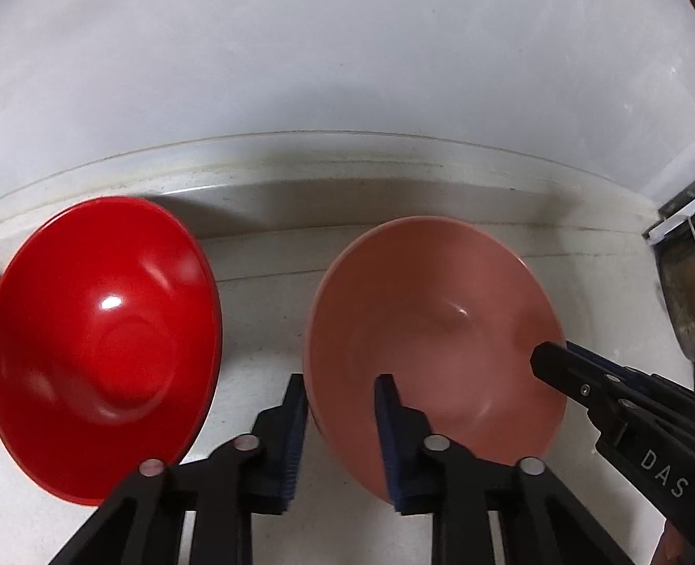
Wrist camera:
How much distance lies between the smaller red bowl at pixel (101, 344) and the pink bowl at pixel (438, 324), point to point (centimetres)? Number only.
18
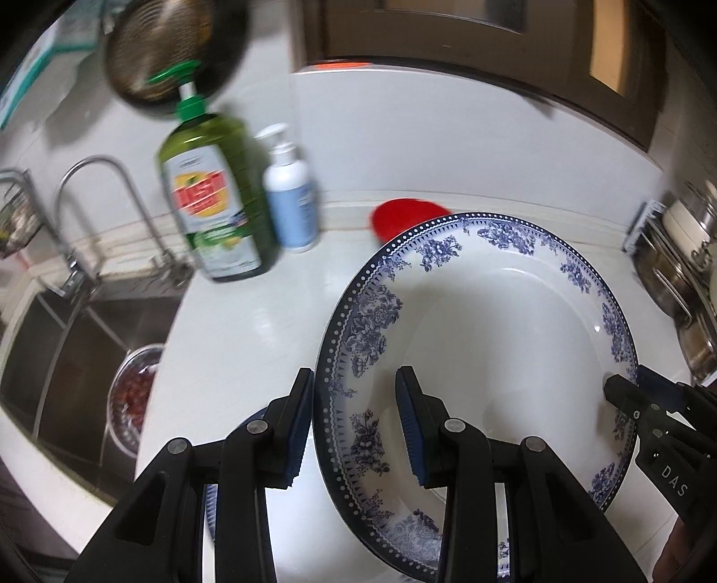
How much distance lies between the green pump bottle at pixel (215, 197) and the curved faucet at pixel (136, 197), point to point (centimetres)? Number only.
14
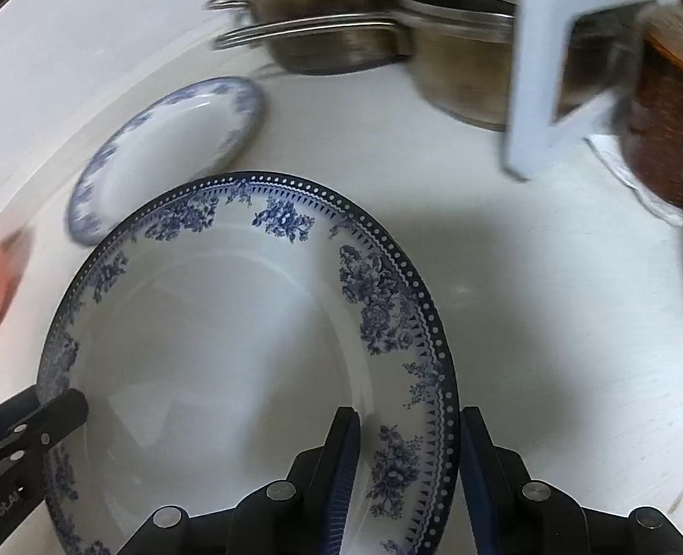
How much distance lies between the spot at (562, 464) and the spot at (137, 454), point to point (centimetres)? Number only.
18
